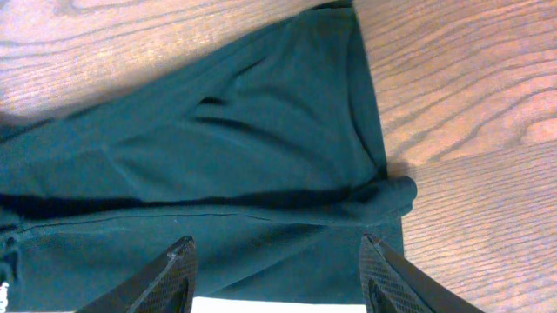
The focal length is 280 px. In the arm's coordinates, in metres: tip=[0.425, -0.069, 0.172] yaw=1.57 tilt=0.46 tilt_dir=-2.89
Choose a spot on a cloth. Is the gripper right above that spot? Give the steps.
Cloth: pixel (231, 157)
Spot straight below the gripper: (300, 195)
Offset right in the picture ~ -0.069 m
Offset up in the picture ~ 0.036 m
Picture right, in the arm's axes = (cos(yaw), sin(yaw)) = (cos(1.57), sin(1.57)) = (0.001, 1.000)
Picture up, in the arm's axes = (-sin(yaw), cos(yaw)) = (-1.000, 0.001)
Move = offset right * picture right + offset up * picture up = -0.069 * (0.001, 1.000) + 0.036 * (-1.000, 0.001) = (-0.036, -0.069) m
Goal = tip + move = (0.425, -0.069) + (-0.036, -0.069) = (0.389, -0.138) m
Distance to move = sqrt((-0.036)**2 + (-0.069)**2) = 0.078 m
Lined up (within 0.02 m)? 0.078 >= 0.02, so no
